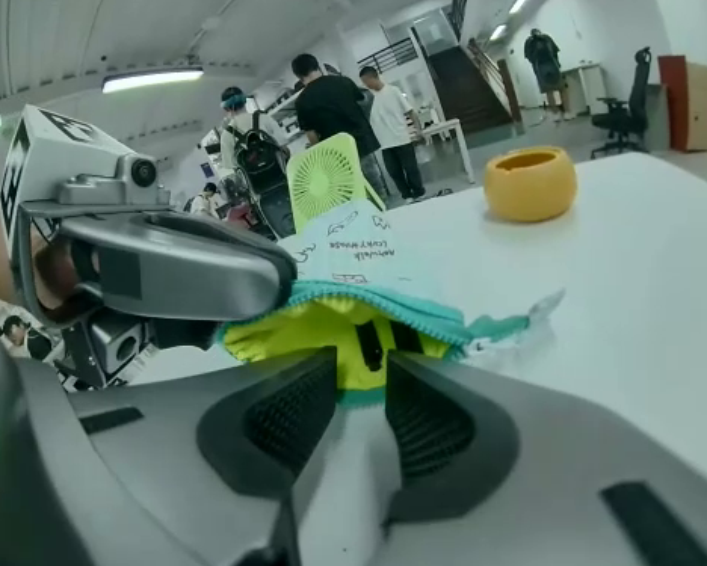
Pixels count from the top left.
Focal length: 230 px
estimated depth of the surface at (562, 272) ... 13.2 cm.
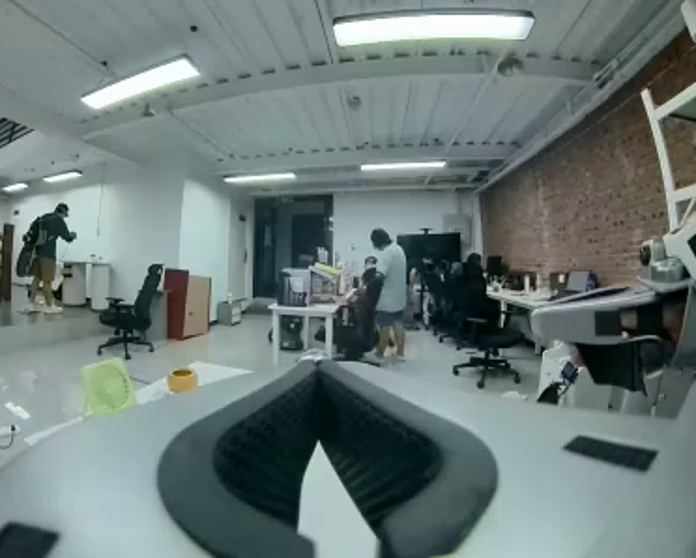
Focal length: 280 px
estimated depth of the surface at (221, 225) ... 462.4 cm.
